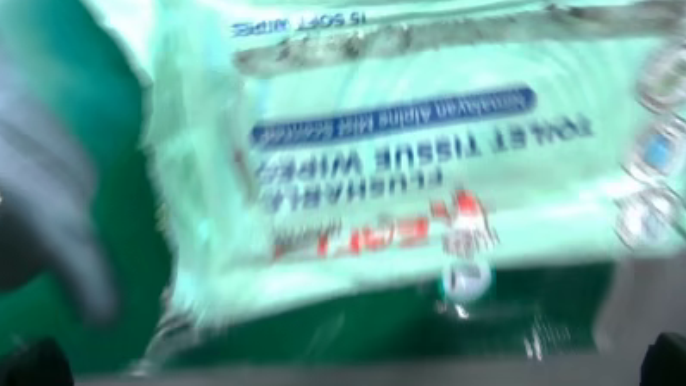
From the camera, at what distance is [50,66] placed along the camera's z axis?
0.374ft

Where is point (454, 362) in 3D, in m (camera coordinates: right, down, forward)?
(0.032, 0.049, 0.162)

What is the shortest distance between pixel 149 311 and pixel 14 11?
7.0cm

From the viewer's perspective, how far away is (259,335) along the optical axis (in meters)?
0.141

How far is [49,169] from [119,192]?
0.015 metres

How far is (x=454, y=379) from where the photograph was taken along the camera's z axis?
0.165m

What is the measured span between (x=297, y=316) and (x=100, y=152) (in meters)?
0.060

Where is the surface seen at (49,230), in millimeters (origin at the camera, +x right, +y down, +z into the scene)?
(-63, 8, 123)

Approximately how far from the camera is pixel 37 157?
0.118 meters

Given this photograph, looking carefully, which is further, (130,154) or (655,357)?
(130,154)

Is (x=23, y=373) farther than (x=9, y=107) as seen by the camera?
No

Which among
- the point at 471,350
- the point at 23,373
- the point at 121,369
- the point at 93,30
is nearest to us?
the point at 23,373

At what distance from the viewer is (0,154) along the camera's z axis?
0.117 metres

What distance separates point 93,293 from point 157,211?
0.024 metres

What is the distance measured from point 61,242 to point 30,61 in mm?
39

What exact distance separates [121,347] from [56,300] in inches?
0.73

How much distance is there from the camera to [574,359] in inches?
6.74

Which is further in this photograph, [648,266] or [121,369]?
[648,266]

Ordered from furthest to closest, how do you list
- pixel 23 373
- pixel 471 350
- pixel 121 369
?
pixel 471 350, pixel 121 369, pixel 23 373

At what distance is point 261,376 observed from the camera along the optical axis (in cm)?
15.1

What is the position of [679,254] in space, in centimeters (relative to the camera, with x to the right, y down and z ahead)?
(10.1, 1.8, 16.4)

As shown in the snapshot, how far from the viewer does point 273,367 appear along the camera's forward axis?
0.151m

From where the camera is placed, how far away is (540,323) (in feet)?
0.526
